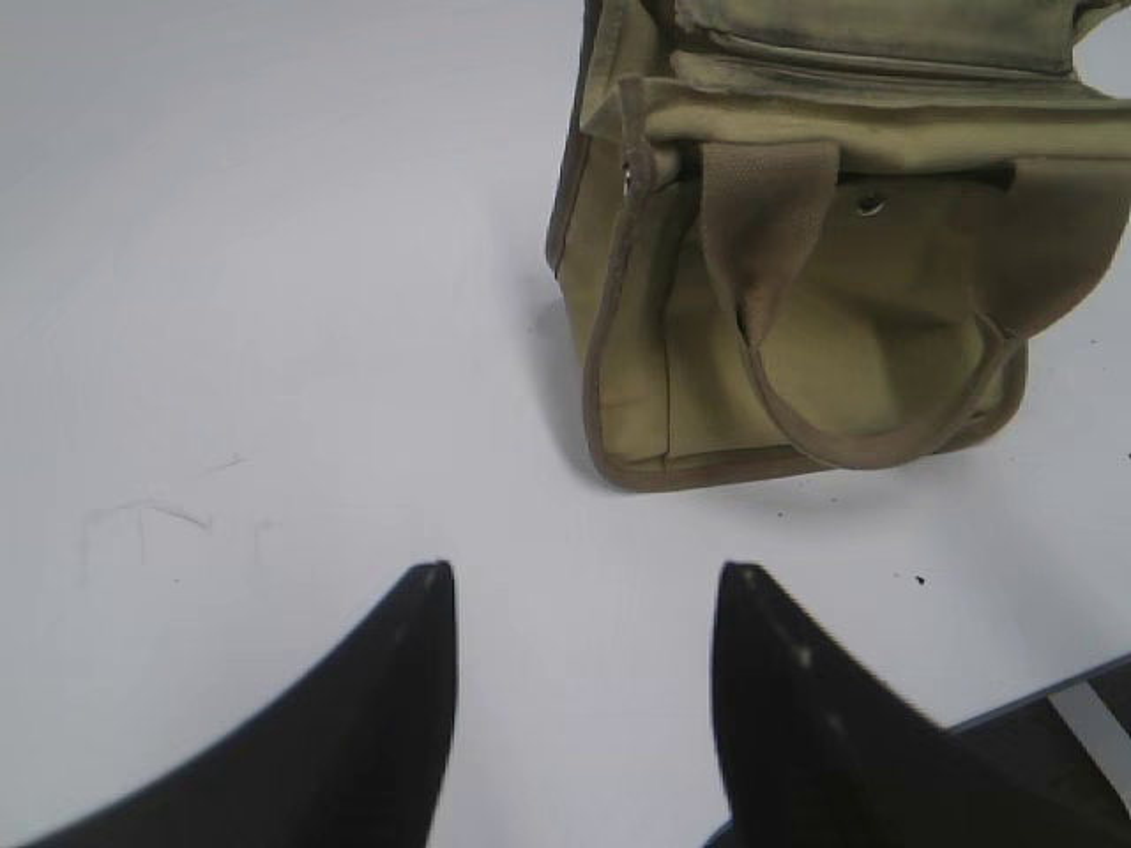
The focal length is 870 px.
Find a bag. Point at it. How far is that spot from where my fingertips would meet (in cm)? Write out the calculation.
Where the fingertips would meet: pixel (585, 652), depth: about 12.0 cm
Bag: pixel (796, 338), depth: about 39.2 cm
Ahead = object depth - fingertip depth = 39.2 - 12.0 = 27.2 cm
Right of the fingertips: about 10.1 cm
Down from the fingertips: about -6.1 cm
Total distance = sqrt(ahead^2 + right^2 + down^2) = sqrt(27.2^2 + 10.1^2 + (-6.1)^2) = 29.6 cm
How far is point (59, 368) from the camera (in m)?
0.47
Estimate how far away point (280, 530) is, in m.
0.41
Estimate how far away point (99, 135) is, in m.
0.62
